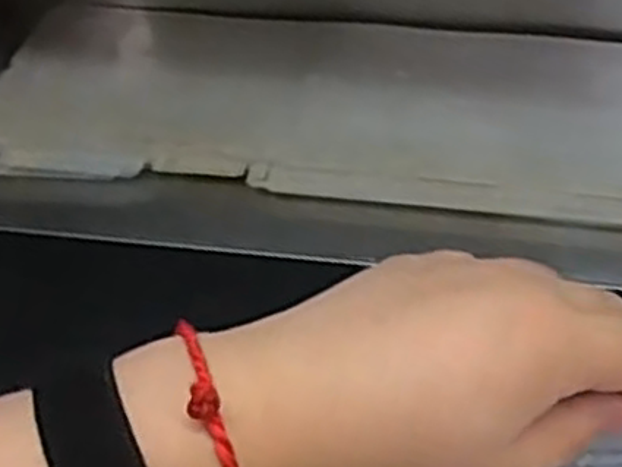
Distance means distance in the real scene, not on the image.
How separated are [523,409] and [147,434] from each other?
103 millimetres

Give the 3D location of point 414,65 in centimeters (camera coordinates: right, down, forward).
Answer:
(6.0, -9.3, 53.0)

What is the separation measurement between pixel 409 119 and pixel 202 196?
0.114 metres

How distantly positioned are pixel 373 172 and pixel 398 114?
43 mm

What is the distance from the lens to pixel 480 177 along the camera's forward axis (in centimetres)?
46.5

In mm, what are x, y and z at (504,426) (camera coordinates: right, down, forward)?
(55, 55, 262)

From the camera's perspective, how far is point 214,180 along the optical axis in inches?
19.37

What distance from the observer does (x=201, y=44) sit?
563 millimetres

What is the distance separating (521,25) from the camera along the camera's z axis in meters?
0.539

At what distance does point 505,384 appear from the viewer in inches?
10.15

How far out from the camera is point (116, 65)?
1.826 feet

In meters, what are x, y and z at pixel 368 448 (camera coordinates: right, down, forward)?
(0.016, 0.058, 0.254)

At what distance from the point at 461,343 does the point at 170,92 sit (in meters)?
0.314

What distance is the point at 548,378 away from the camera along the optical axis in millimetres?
262

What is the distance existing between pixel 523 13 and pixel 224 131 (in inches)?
7.09

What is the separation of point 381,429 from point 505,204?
22.0 centimetres

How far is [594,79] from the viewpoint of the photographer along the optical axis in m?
0.506

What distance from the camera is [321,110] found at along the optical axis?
0.508 m
